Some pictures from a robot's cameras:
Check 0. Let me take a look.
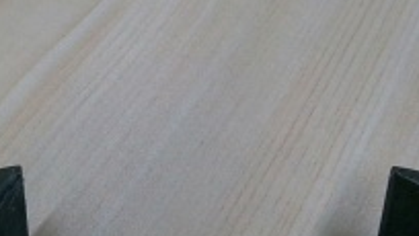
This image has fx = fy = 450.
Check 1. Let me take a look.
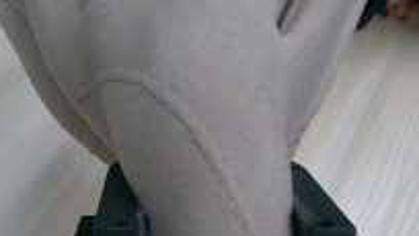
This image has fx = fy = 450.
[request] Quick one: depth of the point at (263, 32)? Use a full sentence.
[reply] The camera depth at the point at (263, 32) is 0.097 m.
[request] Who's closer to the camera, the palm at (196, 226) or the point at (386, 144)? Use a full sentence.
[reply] Of the palm at (196, 226) and the point at (386, 144), the camera is closer to the palm at (196, 226).
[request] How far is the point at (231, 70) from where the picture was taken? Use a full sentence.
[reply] In this image, the depth of the point at (231, 70) is roughly 0.089 m.
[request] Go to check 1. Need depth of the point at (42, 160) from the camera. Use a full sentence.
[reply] The distance between the lens and the point at (42, 160) is 0.223 m.
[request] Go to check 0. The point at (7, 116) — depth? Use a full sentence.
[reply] The distance from the camera to the point at (7, 116) is 0.119 m.
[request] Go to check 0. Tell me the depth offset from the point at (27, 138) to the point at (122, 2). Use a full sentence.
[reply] The distance from the camera to the point at (122, 2) exceeds that to the point at (27, 138) by 0.030 m.
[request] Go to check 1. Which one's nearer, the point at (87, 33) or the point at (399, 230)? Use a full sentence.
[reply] Of the point at (87, 33) and the point at (399, 230), the shallower in depth is the point at (87, 33).
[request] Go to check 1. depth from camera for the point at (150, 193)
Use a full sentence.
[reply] The point at (150, 193) has a depth from the camera of 0.084 m.
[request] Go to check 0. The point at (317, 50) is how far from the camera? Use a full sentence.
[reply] The camera depth at the point at (317, 50) is 0.141 m.
